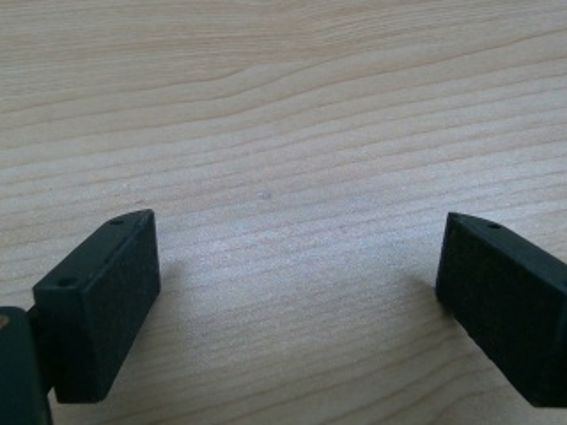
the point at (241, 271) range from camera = 4.5 in
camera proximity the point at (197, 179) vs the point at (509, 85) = The point at (197, 179)
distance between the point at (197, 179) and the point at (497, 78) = 4.9 in
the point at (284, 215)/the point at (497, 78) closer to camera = The point at (284, 215)
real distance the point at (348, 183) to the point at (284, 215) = 1.0 in
